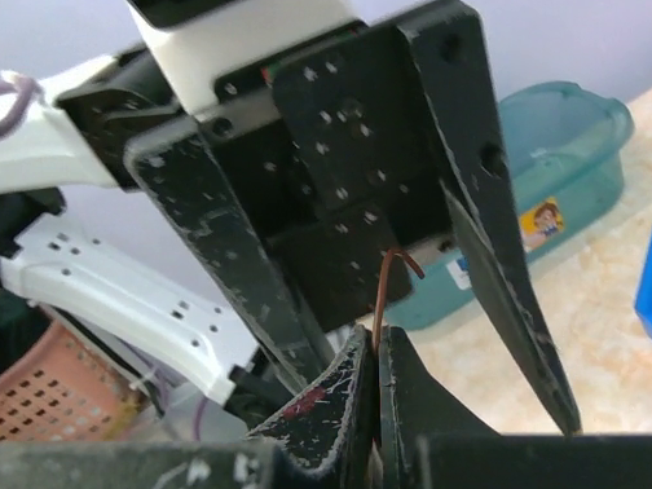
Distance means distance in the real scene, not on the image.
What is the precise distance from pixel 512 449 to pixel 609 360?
46.1 cm

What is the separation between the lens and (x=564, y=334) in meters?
0.48

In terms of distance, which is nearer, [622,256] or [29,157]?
[29,157]

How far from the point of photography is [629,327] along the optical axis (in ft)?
1.44

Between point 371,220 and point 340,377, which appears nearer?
point 340,377

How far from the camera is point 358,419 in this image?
8.6 cm

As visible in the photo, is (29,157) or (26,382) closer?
(29,157)

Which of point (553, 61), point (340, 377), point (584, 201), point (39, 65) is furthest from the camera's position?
point (553, 61)

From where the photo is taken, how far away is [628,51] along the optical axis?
2.329 ft

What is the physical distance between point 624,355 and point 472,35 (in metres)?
0.37

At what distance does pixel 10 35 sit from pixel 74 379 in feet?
1.41

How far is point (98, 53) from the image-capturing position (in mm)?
654

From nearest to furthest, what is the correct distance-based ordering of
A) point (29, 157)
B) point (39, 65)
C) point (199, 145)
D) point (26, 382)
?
point (199, 145) < point (29, 157) < point (39, 65) < point (26, 382)

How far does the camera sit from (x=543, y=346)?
14.9 centimetres

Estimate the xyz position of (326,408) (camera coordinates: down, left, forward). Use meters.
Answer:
(0.026, 0.000, 0.089)

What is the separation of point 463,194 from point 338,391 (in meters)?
0.08

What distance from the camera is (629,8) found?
0.69m

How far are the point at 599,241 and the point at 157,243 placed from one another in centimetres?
54.3

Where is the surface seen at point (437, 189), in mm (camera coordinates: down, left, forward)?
(-19, -38, 188)

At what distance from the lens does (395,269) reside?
202mm

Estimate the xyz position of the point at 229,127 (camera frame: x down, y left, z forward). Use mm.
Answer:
(-34, 27, 167)

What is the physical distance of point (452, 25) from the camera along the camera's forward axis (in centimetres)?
14.7

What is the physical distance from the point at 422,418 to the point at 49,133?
0.30m
